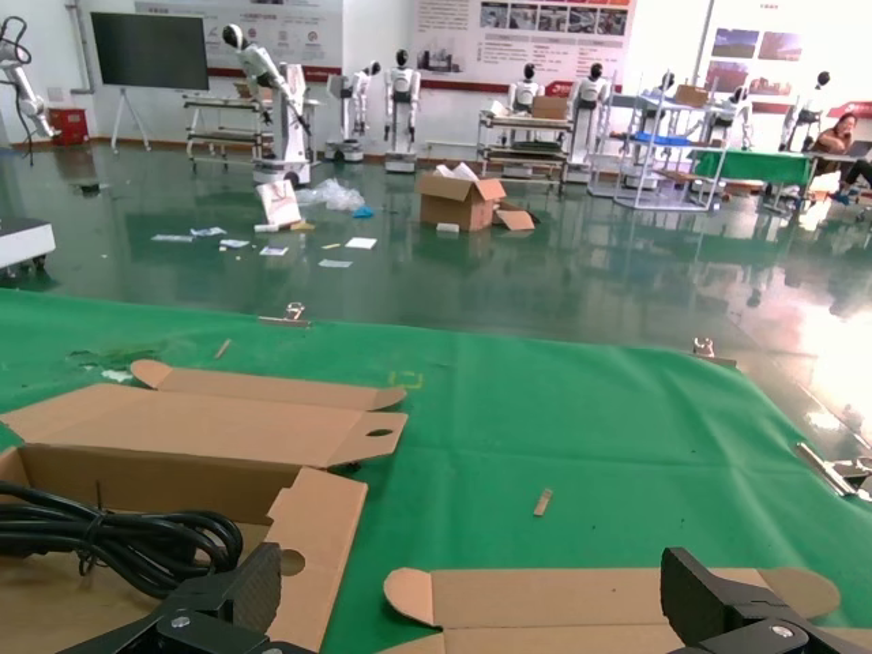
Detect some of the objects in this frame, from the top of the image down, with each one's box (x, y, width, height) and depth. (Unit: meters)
- black display screen: [91, 12, 117, 78], 5.691 m
- white humanoid robot: [0, 16, 59, 261], 2.612 m
- white humanoid robot: [222, 25, 90, 162], 5.132 m
- white humanoid robot: [384, 49, 37, 124], 5.871 m
- white humanoid robot: [324, 61, 58, 101], 5.977 m
- white humanoid robot: [567, 63, 43, 121], 5.573 m
- white humanoid robot: [501, 63, 44, 115], 5.792 m
- white humanoid robot: [779, 71, 52, 80], 5.158 m
- white humanoid robot: [685, 86, 68, 64], 5.141 m
- open cardboard box: [531, 95, 37, 25], 5.673 m
- red box: [49, 109, 41, 37], 5.921 m
- open cardboard box: [416, 173, 89, 59], 3.996 m
- clear plastic bag: [296, 178, 69, 35], 4.704 m
- open cardboard box: [0, 361, 406, 293], 0.417 m
- black coiled cable: [0, 482, 244, 116], 0.322 m
- open cardboard box: [384, 568, 457, 86], 0.344 m

